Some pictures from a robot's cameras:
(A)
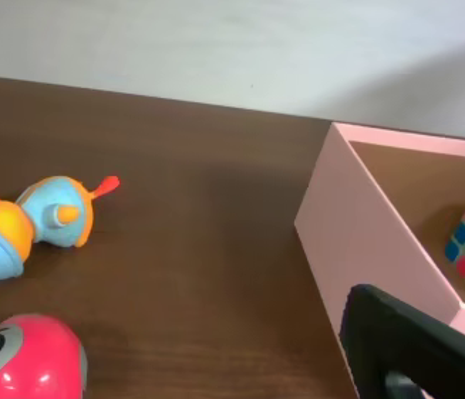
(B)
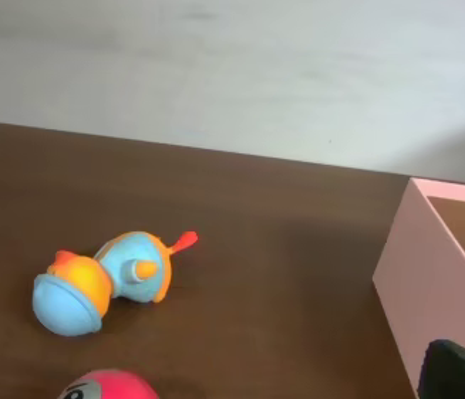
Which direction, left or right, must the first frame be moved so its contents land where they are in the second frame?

right

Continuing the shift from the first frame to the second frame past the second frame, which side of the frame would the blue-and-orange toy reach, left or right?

right

